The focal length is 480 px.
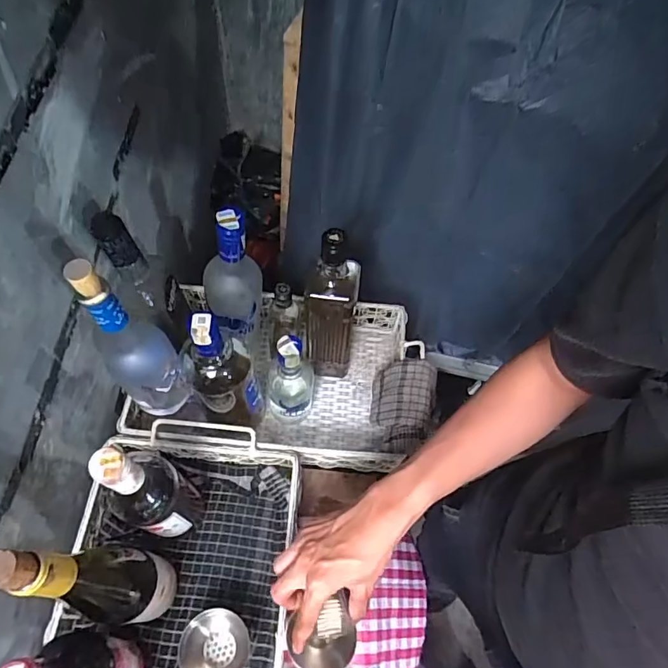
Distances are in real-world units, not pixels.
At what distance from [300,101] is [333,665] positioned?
0.667m

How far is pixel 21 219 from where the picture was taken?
0.433 m

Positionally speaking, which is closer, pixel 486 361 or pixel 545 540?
pixel 545 540

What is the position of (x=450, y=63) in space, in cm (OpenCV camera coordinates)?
(12.8, -29.7, 54.4)

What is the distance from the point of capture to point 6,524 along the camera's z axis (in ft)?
1.434

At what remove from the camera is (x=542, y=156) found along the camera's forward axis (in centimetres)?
61.8

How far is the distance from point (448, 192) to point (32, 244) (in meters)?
0.510

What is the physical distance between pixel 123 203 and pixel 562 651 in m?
0.678

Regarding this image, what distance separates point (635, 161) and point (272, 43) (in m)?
0.800

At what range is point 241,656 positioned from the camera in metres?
0.523

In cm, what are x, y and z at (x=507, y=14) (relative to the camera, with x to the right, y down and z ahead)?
(17.3, -32.0, 50.0)

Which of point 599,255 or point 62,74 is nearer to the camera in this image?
point 62,74

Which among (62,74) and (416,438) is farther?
(416,438)

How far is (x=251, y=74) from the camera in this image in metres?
1.039

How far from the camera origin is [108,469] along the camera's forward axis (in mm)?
393

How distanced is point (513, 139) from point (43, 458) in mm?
647

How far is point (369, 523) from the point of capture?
46.2 cm

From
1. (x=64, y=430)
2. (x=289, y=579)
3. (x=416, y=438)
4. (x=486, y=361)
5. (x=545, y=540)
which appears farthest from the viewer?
(x=486, y=361)

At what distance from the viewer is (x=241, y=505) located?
0.650m

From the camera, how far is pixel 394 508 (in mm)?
464

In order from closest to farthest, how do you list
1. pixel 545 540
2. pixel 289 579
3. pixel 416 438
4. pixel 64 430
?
pixel 545 540
pixel 289 579
pixel 64 430
pixel 416 438

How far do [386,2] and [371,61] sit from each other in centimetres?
6.2

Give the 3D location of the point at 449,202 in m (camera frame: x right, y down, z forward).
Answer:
(0.162, -0.184, 0.690)
